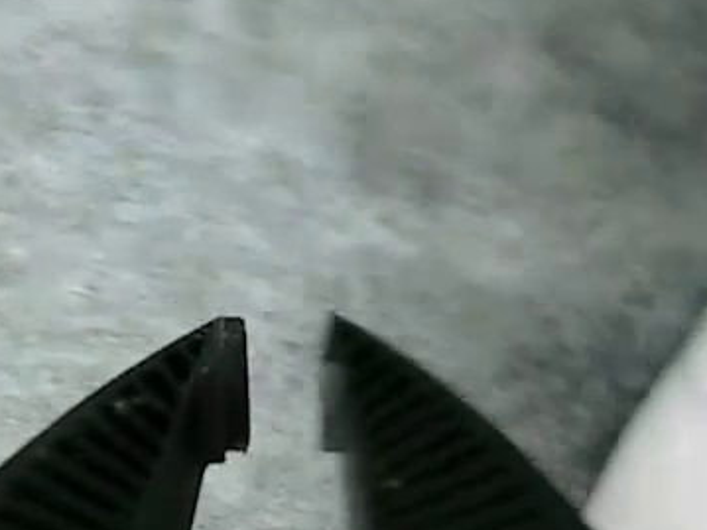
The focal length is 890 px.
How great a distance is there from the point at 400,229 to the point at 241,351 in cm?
3.5

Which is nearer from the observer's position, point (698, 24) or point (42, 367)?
point (698, 24)

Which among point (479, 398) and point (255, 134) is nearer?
point (255, 134)

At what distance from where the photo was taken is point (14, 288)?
0.508 feet

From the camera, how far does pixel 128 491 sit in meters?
0.10

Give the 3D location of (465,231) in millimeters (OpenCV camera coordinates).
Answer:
(18, -5, 144)

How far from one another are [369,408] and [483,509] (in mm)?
21

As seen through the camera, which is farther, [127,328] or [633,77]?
[127,328]

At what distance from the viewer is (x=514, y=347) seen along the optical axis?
162mm

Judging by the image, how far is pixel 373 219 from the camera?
14.2 cm

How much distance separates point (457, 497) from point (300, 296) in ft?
0.22

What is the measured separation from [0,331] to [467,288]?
85mm

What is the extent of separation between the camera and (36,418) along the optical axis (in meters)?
0.18

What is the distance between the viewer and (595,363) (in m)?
0.16

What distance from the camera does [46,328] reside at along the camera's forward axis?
0.16 meters

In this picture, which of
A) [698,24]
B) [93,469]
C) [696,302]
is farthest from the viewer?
[696,302]

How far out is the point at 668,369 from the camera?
0.16 m

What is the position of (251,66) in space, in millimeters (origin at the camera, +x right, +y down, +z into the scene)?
(-14, -28, 124)

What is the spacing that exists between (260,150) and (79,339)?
0.185 feet

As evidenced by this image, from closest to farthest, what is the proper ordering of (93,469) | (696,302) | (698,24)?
1. (93,469)
2. (698,24)
3. (696,302)

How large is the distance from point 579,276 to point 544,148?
0.03 metres

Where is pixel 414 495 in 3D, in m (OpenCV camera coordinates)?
(0.006, 0.023, 0.094)

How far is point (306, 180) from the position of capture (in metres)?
0.14
